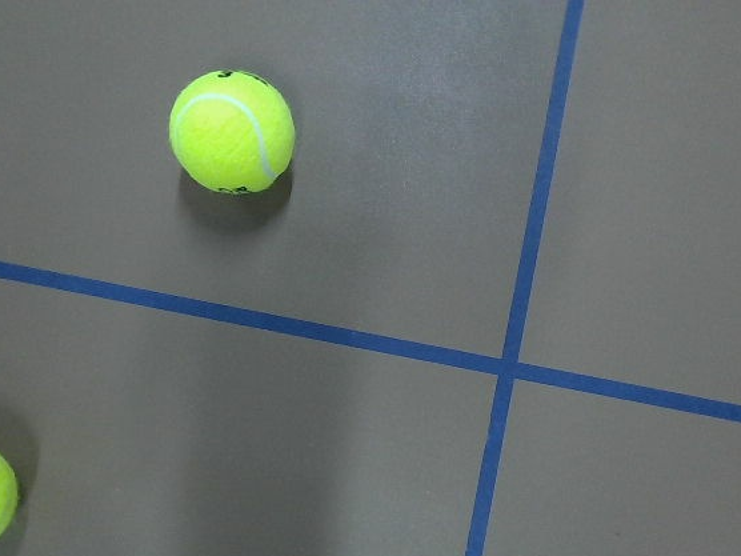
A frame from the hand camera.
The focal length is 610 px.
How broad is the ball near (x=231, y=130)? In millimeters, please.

67 mm, roughly.

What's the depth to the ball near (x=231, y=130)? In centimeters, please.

I'd say 32.2 cm.

